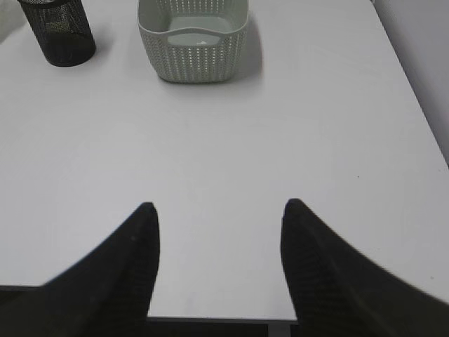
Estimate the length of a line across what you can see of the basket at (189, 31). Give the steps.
Physical size ≈ 13.1 cm
Edges: (142, 41), (245, 41)
Size in the image = 245 − 142 = 103 px
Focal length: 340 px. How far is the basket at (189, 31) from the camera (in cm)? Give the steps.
Depth = focal length × physical size ÷ size in the image = 340 × 13.1 ÷ 103 = 43.2 cm
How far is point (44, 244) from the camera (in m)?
0.342
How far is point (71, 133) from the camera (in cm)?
43.2
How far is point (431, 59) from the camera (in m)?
0.478
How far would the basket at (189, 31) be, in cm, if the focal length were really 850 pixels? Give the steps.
Depth = focal length × physical size ÷ size in the image = 850 × 13.1 ÷ 103 = 108.1 cm
